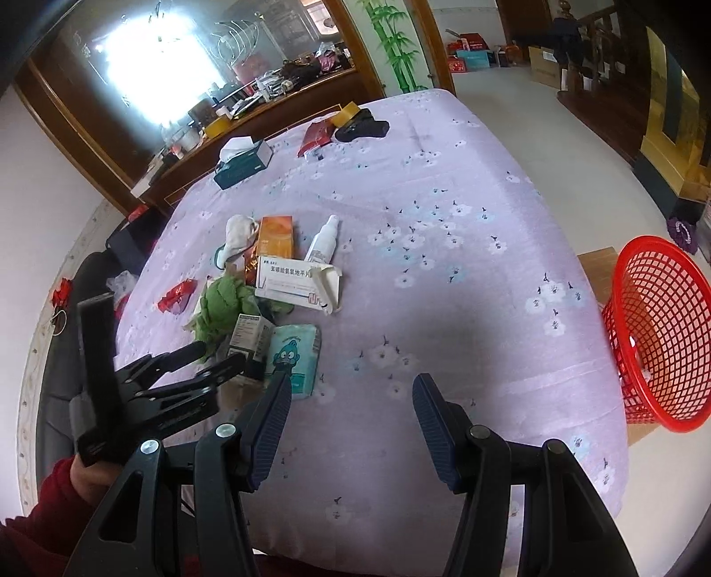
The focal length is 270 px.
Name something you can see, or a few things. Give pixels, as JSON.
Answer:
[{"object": "red basket", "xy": [658, 337]}, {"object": "red sleeve", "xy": [45, 511]}]

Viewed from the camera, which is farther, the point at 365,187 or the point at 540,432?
the point at 365,187

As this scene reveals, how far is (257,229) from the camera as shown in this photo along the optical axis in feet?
1.355

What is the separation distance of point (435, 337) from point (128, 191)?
172.5 centimetres

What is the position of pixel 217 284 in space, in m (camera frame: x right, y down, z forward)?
(-0.166, -0.027, 0.313)

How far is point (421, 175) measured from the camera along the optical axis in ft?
1.170

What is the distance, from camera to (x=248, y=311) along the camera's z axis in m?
0.325

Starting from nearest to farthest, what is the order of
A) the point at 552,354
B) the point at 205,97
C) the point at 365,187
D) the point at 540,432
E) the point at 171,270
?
the point at 540,432 → the point at 552,354 → the point at 365,187 → the point at 171,270 → the point at 205,97

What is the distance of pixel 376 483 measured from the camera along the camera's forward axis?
190 millimetres

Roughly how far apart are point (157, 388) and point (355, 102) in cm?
98.1

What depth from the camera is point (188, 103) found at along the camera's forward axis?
0.830 m

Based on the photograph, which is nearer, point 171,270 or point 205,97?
point 171,270

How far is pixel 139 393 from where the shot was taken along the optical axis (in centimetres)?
15.8

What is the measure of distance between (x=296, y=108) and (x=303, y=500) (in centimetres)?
102.4

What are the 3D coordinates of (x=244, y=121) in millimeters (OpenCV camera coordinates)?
(-375, -657, 752)

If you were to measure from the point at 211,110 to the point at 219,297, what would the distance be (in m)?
1.042

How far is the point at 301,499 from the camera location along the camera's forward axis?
0.201m

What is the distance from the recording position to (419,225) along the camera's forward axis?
1.014 ft
